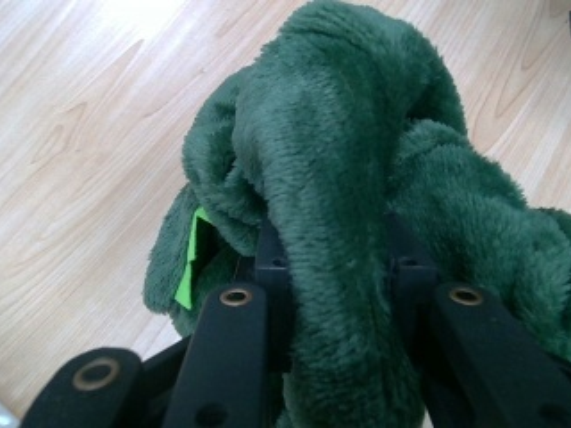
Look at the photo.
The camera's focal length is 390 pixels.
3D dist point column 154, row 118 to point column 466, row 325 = 282 mm
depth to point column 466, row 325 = 63 mm
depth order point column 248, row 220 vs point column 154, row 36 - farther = Point column 154, row 36
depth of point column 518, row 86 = 289 mm
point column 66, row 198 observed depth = 280 mm
